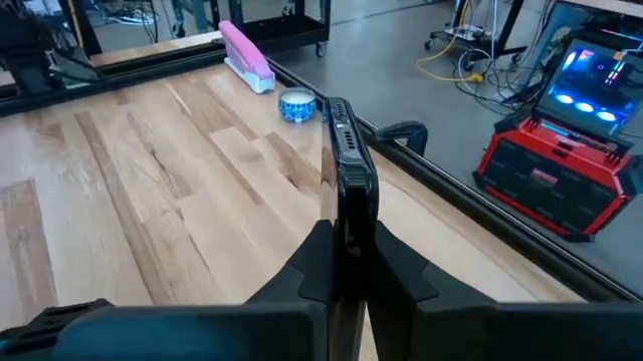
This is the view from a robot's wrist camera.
(1) how far away is the black phone at (346, 191) from the camera in this shot
[cm]
Solution: 9 centimetres
(2) distance from camera to the spot at pixel (571, 88) in cm?
Solution: 203 centimetres
(3) The spot at pixel (583, 165) farther than the spot at pixel (30, 103) by in cm?
Solution: 68 centimetres
